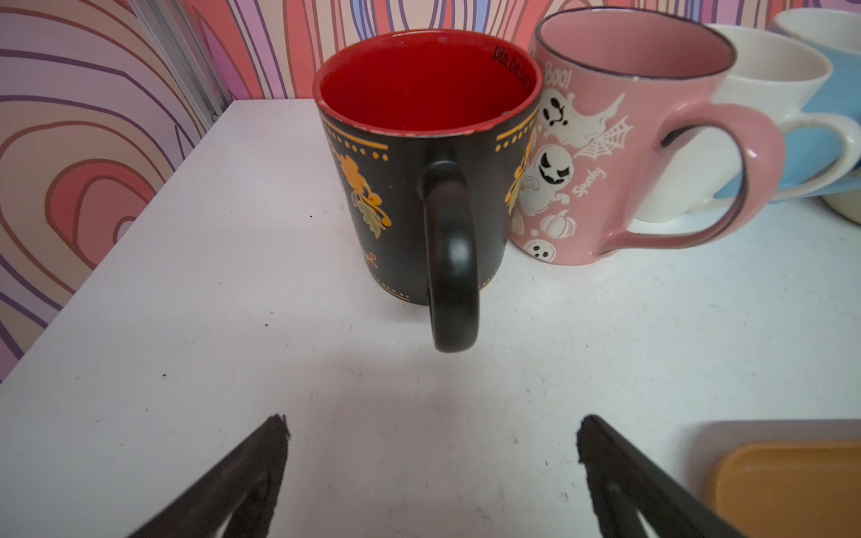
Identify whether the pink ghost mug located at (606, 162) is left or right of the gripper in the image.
Right
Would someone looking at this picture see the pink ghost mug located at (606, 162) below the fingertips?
No
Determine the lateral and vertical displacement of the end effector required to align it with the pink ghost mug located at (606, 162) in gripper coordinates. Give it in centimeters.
8.3 centimeters right, 6.4 centimeters up
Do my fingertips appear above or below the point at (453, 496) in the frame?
Above
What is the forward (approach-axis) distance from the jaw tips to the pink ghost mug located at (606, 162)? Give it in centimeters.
8.7 centimeters
